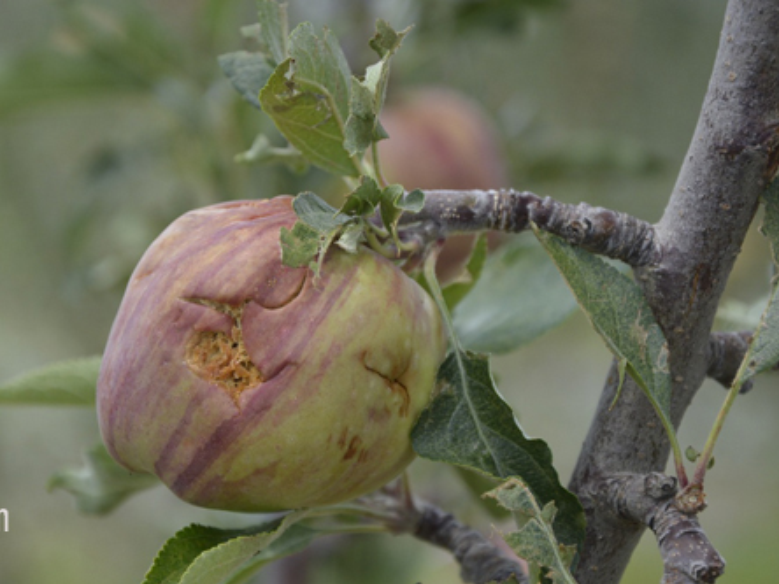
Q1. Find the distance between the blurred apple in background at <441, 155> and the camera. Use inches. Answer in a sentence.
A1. The blurred apple in background at <441, 155> appears at a camera distance of 20 in.

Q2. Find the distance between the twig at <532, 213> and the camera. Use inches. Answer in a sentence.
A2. The twig at <532, 213> appears at a camera distance of 11 in.

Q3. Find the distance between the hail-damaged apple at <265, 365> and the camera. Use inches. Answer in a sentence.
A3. The hail-damaged apple at <265, 365> appears at a camera distance of 10 in.

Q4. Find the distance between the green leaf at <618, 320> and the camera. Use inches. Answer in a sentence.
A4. The green leaf at <618, 320> appears at a camera distance of 11 in.

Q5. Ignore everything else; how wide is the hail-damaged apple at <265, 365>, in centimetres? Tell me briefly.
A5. For the hail-damaged apple at <265, 365>, the width is 6 cm.

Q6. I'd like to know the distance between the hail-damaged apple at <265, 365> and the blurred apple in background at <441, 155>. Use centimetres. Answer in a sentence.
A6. The Euclidean distance from the hail-damaged apple at <265, 365> to the blurred apple in background at <441, 155> measures 25 cm.

